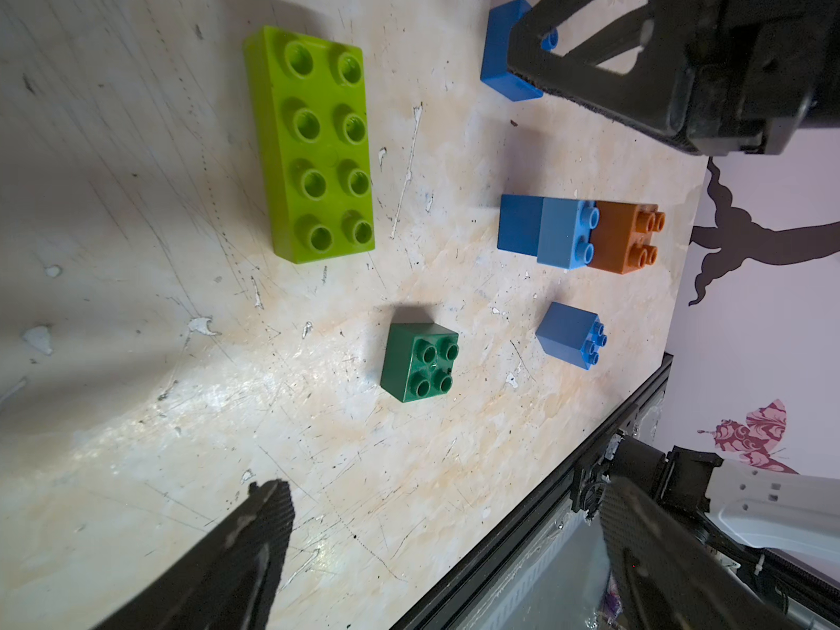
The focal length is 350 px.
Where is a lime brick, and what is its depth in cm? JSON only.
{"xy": [307, 73], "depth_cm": 10.4}
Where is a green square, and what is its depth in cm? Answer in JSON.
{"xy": [422, 346], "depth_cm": 16.4}
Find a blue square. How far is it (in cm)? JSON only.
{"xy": [569, 333], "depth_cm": 27.0}
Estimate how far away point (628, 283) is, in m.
0.422
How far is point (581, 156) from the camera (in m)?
0.274
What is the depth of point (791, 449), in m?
0.603
